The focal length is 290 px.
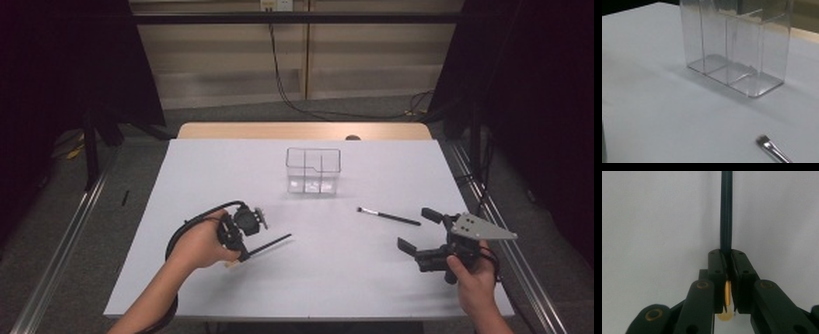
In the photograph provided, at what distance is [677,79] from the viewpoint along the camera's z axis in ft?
1.188

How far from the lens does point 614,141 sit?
0.847 feet

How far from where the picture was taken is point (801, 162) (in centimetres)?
22.3

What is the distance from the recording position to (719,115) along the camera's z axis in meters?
0.289

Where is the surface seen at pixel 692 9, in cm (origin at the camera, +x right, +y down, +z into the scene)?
(-2.1, -8.2, 33.9)

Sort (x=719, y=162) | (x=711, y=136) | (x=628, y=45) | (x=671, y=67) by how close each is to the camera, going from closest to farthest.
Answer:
1. (x=719, y=162)
2. (x=711, y=136)
3. (x=671, y=67)
4. (x=628, y=45)

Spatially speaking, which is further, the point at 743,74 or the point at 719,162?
the point at 743,74

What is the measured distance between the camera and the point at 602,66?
15.98 inches

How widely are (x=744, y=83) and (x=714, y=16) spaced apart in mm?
79

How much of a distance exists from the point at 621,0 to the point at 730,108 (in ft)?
3.129

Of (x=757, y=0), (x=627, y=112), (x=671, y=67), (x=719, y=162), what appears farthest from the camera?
(x=671, y=67)

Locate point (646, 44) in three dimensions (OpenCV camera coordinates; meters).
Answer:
(-0.105, -0.060, 0.477)

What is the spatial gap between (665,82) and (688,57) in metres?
0.049

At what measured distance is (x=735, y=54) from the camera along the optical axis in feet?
1.008

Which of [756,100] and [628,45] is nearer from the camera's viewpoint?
[756,100]

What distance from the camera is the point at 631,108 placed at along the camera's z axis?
0.306 m

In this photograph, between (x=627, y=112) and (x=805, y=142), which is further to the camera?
(x=627, y=112)

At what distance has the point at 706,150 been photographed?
0.241 metres

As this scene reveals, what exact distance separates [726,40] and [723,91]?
0.194ft

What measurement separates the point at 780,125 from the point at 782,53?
0.287 ft

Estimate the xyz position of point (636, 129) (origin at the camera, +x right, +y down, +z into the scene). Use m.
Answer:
(-0.071, 0.046, 0.273)

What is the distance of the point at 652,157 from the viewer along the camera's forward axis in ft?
0.780

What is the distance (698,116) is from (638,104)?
0.238 ft
